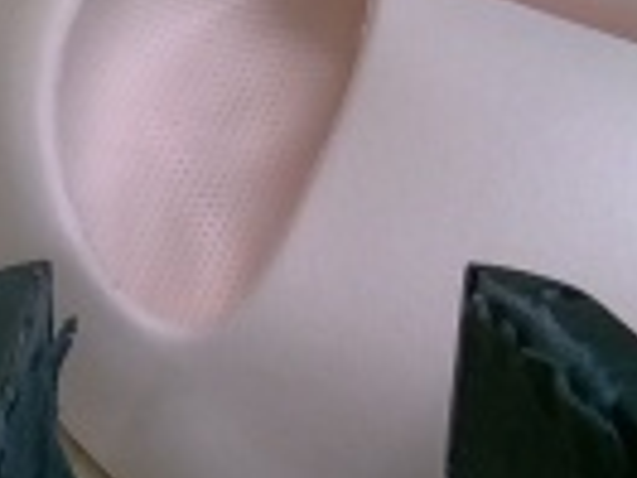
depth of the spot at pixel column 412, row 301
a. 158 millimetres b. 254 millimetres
a
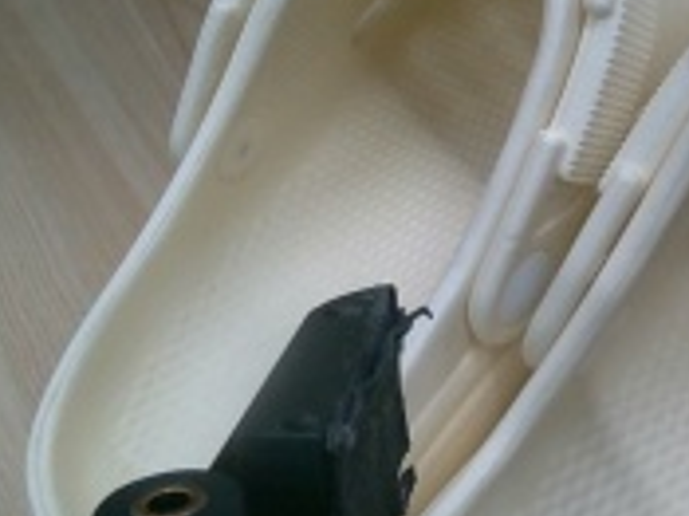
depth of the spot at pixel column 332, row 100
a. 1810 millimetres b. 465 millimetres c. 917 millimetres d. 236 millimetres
d
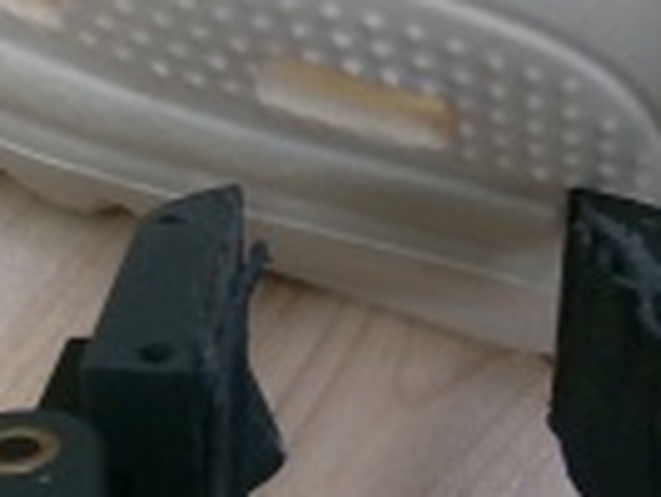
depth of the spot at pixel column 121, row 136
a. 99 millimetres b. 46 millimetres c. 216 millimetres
a
